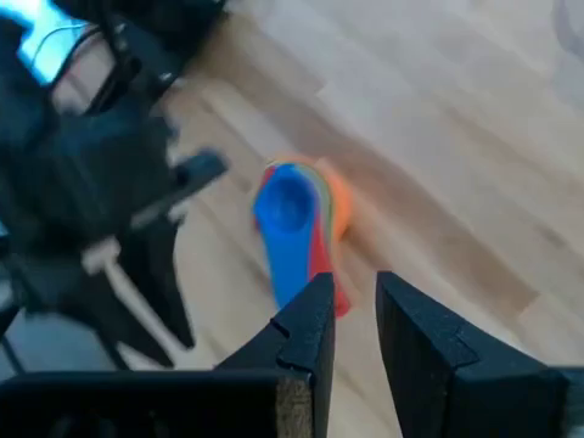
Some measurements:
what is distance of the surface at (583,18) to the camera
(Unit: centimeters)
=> 29.7 cm.
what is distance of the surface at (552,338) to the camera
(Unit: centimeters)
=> 30.0 cm.
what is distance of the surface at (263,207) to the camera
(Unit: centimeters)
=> 34.7 cm.
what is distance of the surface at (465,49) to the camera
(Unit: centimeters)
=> 33.8 cm.
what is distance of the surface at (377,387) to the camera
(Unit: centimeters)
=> 36.5 cm.
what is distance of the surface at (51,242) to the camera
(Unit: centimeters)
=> 19.0 cm.
